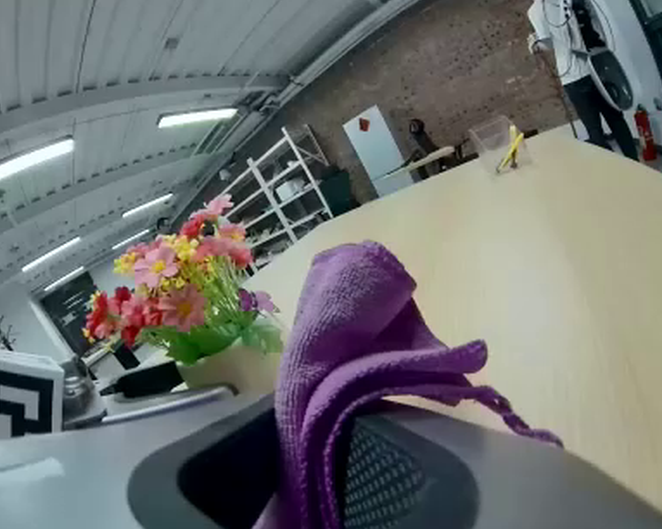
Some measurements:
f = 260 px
For pixel (358, 386) and pixel (187, 108), which is farther from the camera?
Answer: Pixel (187, 108)
Can you tell how far pixel (434, 299) is from the camera? No need to be exact.
Answer: 0.28 metres
Which has more distance from the camera: pixel (469, 70) or pixel (534, 284)?
Answer: Pixel (469, 70)
Estimate the distance between the camera and pixel (477, 210). No need to be exact.
Answer: 0.43 metres
Find the depth of pixel (132, 116). No need to be exact.
Answer: 2.53 metres
How far apart are pixel (434, 299) and pixel (187, 108) in real space, point to point? No need to be exact.
Answer: 4.32 metres
